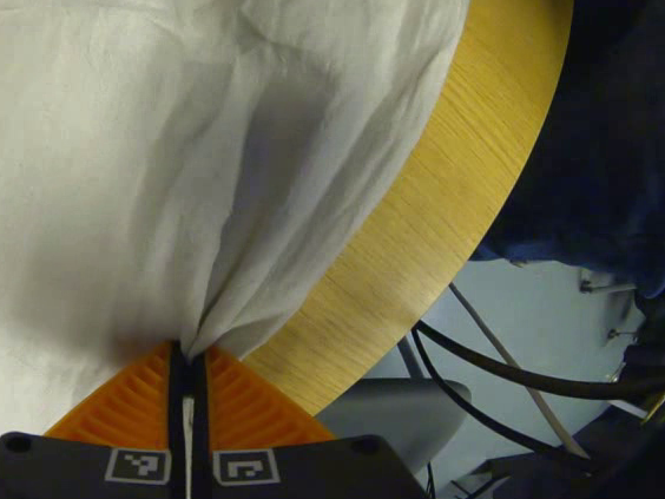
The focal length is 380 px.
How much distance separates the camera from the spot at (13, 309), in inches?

3.8 in

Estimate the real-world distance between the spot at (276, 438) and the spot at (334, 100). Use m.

0.114 m

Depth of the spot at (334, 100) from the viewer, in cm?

11.7 cm

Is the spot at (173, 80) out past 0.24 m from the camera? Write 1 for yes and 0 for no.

0

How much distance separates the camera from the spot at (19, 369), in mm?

103 mm

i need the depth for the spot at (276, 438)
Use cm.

8.3 cm

